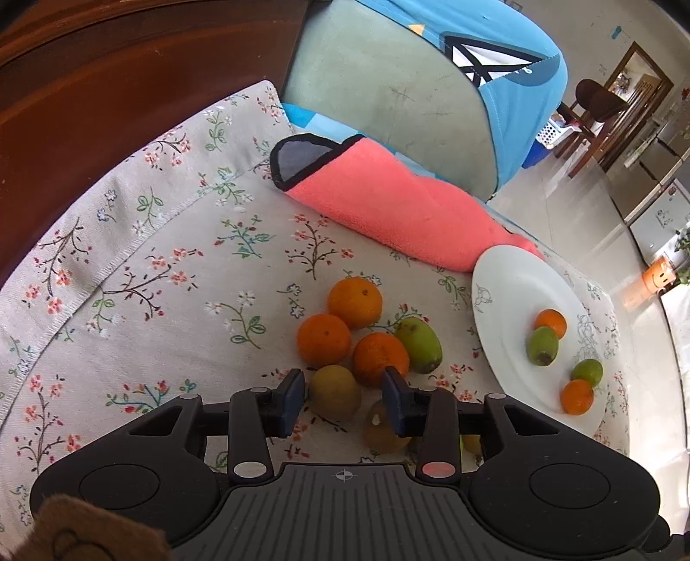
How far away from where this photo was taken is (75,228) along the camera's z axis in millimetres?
142

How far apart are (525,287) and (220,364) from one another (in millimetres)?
283

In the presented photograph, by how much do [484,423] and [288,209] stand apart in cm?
21.4

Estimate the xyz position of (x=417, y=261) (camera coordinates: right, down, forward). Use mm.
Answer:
(60, -31, 265)

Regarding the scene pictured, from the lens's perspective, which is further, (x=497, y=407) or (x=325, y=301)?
(x=325, y=301)

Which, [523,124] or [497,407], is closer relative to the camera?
[497,407]

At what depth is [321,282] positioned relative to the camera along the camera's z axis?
0.22 meters

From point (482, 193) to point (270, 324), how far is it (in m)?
0.34

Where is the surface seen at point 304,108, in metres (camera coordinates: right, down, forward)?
(-0.056, -0.258, 0.380)

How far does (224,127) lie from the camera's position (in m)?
0.24

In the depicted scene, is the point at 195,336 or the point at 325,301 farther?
the point at 325,301

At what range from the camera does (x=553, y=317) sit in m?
0.25

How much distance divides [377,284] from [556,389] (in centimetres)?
18.8

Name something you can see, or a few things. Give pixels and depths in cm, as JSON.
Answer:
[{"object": "dark wooden headboard", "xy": [108, 86], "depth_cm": 12.6}, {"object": "white plate", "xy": [505, 285], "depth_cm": 27.4}, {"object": "green fruit", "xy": [418, 344], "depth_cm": 18.8}, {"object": "pink towel", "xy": [388, 203], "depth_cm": 25.2}]

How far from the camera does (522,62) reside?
0.788 feet

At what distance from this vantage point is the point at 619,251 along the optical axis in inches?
61.72

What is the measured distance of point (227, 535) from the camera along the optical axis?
42mm

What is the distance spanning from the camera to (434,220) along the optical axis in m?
0.26
